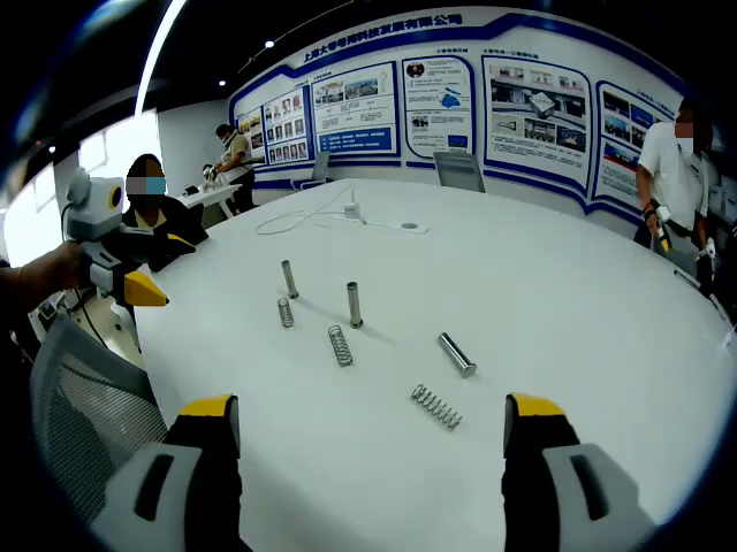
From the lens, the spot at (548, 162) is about 142.7 cm away.
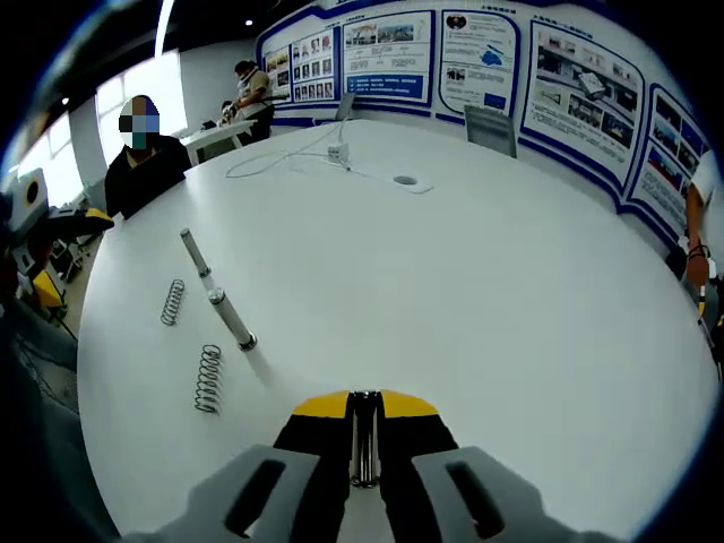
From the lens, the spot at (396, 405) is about 8.6 cm away.
